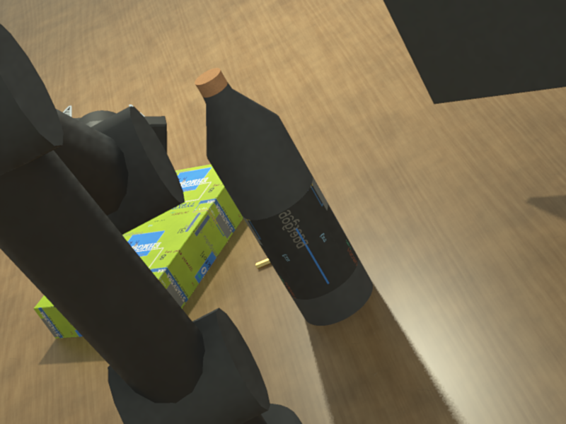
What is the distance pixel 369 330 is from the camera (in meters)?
1.33

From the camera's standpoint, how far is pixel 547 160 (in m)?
1.43

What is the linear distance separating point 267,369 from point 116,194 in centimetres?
33.4

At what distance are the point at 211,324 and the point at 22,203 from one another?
0.890 ft

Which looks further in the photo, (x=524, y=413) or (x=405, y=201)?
(x=405, y=201)

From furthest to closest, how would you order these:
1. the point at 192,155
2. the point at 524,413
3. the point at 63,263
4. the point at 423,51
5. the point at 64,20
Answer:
the point at 64,20 → the point at 192,155 → the point at 423,51 → the point at 524,413 → the point at 63,263

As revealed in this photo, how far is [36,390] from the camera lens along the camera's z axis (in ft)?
5.13

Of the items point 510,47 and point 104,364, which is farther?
point 104,364

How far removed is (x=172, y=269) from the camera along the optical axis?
1548mm

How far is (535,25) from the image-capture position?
4.232ft

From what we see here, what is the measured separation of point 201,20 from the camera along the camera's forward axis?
2.44 metres

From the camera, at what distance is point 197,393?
43.65 inches

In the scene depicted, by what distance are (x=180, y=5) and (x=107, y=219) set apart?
5.392ft

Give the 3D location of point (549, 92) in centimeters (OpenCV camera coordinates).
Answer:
(33.7, -15.1, 155.7)

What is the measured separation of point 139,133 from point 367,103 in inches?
27.13

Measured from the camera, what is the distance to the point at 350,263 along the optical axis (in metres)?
1.36

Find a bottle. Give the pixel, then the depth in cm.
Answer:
(281,204), 129.3 cm

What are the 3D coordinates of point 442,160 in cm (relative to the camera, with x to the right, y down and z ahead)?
(20.0, -6.4, 154.7)
